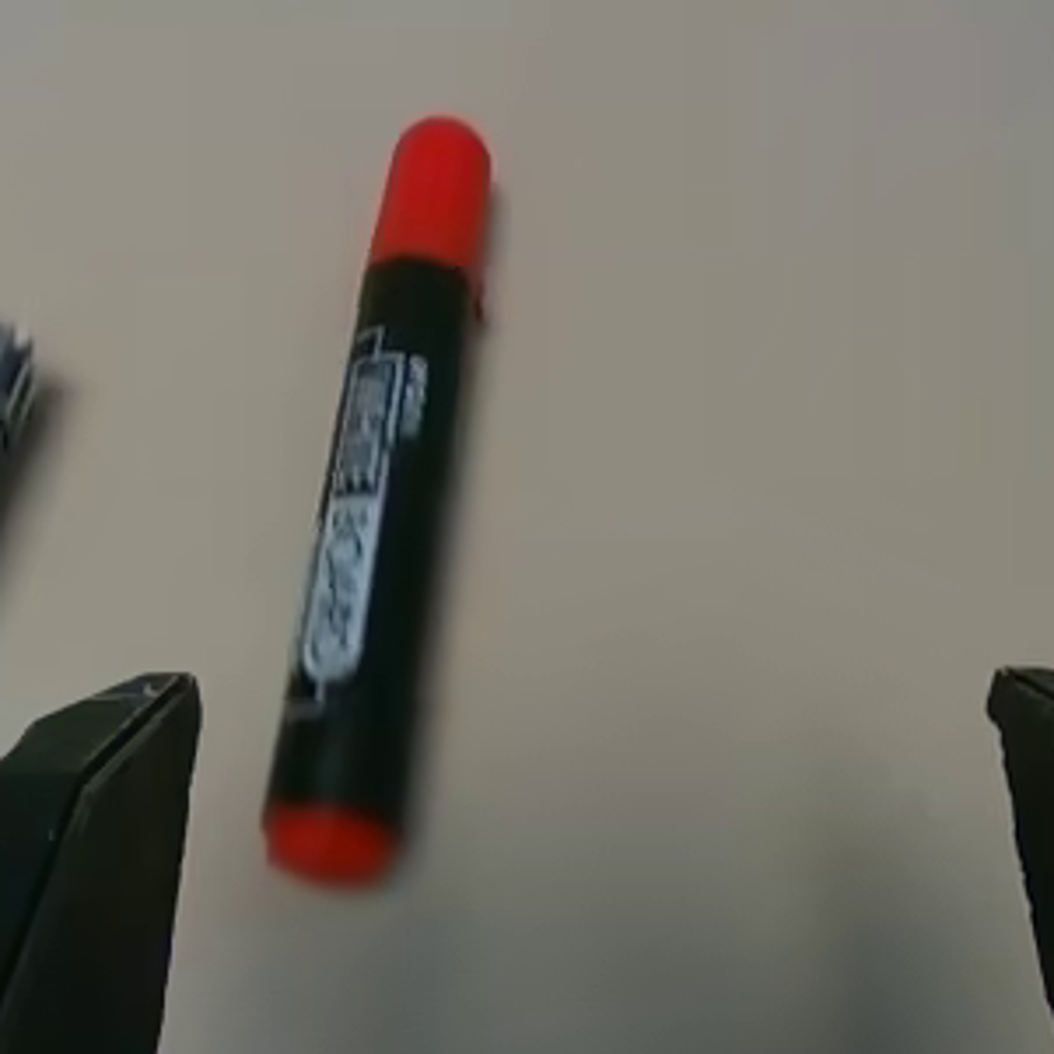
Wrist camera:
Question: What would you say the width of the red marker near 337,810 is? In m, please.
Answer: 0.017 m

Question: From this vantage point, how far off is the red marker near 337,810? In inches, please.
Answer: 7.0 in

